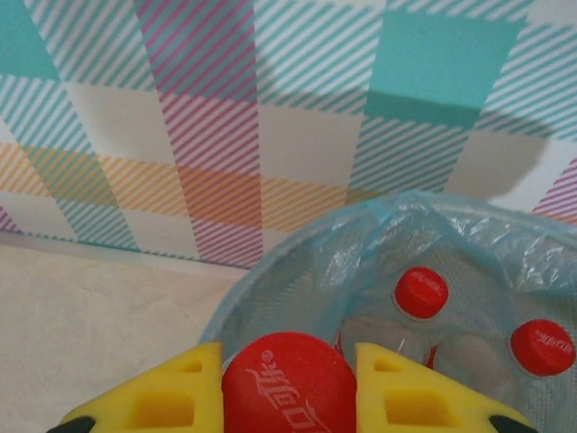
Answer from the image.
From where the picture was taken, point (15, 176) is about 0.475 metres away.
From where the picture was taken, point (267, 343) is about 0.082 metres away.
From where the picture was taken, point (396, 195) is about 0.242 metres away.
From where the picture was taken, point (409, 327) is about 0.288 metres away.
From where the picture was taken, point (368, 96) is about 0.320 metres away.
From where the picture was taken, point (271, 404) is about 0.069 metres away.
